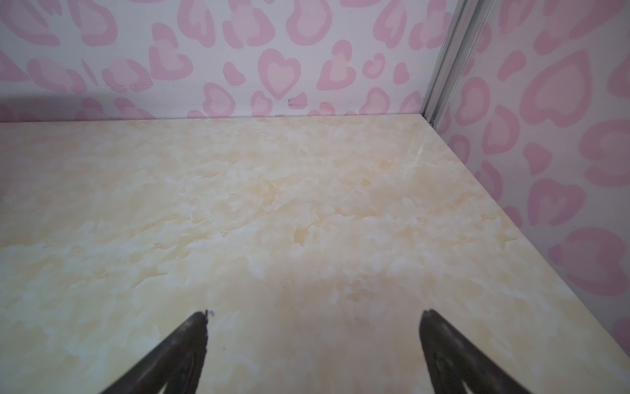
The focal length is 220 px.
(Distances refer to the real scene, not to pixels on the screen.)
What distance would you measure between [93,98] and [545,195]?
0.691 m

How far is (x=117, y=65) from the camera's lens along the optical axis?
0.354m

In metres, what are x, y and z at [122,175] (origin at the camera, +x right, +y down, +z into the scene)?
(-0.237, -0.025, 0.274)

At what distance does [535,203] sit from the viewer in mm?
279

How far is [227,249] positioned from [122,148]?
24.1cm

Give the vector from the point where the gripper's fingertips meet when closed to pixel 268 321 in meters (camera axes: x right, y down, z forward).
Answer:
(-0.034, 0.041, 0.079)

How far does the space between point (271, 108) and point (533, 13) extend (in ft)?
1.262

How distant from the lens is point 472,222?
24.6cm

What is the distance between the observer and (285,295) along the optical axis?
187 mm

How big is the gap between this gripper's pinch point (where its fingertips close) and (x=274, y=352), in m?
0.090

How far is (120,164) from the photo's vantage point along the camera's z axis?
28.9cm

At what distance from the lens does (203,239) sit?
220mm

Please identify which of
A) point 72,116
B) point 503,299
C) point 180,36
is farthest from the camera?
point 72,116

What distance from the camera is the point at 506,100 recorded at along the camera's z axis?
309 millimetres

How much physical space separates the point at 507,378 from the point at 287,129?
0.353 meters

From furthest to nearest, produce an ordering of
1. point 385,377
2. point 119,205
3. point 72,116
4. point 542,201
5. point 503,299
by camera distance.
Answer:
point 72,116 → point 542,201 → point 119,205 → point 503,299 → point 385,377

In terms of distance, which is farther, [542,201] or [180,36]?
[180,36]

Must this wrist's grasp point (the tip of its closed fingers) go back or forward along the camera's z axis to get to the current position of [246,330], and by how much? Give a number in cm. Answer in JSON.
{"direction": "forward", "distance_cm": 7.5}

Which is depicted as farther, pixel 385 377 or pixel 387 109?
pixel 387 109

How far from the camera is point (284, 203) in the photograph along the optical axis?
257mm

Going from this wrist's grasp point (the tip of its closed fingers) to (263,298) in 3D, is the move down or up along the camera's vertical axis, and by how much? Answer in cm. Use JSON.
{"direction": "down", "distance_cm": 2.9}

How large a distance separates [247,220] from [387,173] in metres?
0.190

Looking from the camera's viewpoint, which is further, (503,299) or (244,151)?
(244,151)

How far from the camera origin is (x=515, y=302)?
0.189 m

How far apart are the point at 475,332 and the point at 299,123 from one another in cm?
33.6

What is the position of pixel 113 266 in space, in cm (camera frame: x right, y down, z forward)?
(-17.9, 5.8, 19.8)

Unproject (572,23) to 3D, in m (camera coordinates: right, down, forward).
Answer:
(0.277, -0.175, 0.236)
